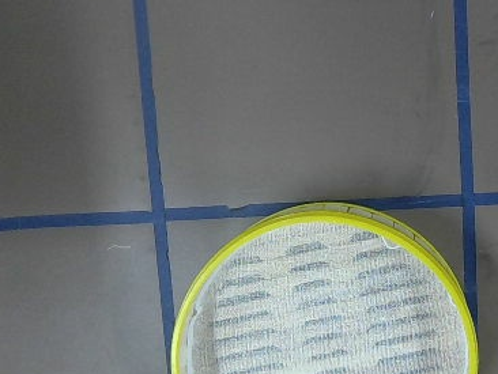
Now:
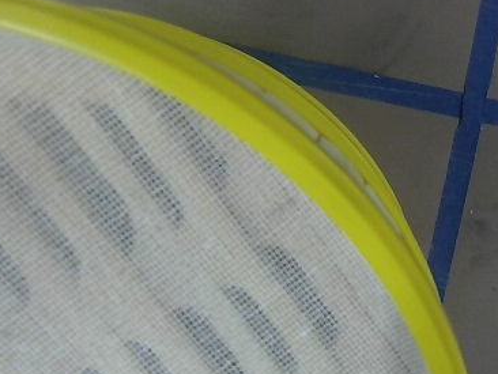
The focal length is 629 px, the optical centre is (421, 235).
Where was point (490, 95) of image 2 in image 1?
[475, 191]
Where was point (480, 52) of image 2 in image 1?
[465, 172]
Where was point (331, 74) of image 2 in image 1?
[396, 201]
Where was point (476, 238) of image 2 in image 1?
[486, 263]
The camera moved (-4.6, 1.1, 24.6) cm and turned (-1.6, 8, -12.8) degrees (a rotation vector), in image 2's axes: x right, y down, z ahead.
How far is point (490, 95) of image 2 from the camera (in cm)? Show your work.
In image 1: (475, 191)
Lens distortion: small
With the camera's turn undone = (475, 191) rotated by (1.6, -8, 12.8) degrees = (398, 177)
Disparity in x = 398 - 490 = -92 px
Pixels from centre = 398 - 421 = -23 px
Depth = (focal length * move right - pixels from centre * move ahead) / disparity = (629 * (-4.6) - (-23) * 24.6) / (-92) = (-2893.4 - (-565.8)) / (-92) = -2327.6 / (-92) = 25.3 cm
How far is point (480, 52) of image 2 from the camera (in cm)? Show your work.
In image 1: (465, 172)
Lens distortion: small
With the camera's turn undone = (465, 172) rotated by (1.6, -8, 12.8) degrees = (393, 156)
Disparity in y = 156 - 52 = 104 px
Pixels from centre = 156 - 235 = -79 px
Depth = (focal length * move down - pixels from centre * move ahead) / disparity = (629 * 1.1 - (-79) * 24.6) / 104 = (691.9 - (-1943.4)) / 104 = 2635.3 / 104 = 25.3 cm
